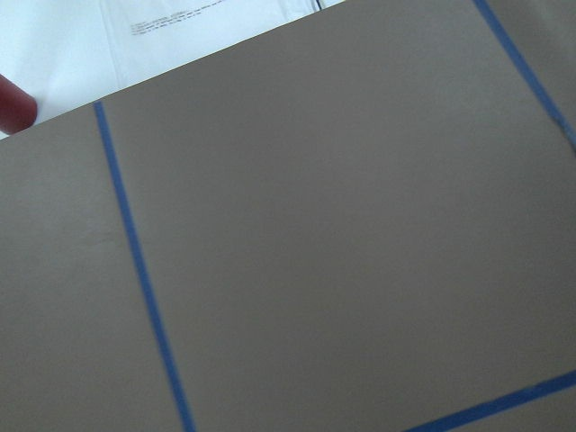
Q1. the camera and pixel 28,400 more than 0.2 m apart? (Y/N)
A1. Y

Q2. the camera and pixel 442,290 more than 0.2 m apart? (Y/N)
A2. Y

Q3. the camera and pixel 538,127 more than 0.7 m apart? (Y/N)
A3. N

